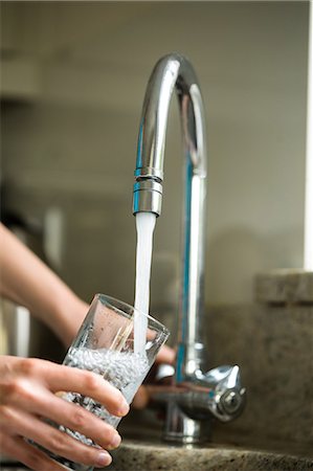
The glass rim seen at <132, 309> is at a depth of 1.0 m.
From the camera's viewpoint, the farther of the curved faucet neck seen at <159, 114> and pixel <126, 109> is pixel <126, 109>.
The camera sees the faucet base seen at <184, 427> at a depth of 1.3 m.
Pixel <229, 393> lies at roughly 1.2 m from the camera.
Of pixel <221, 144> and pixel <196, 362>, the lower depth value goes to pixel <196, 362>.
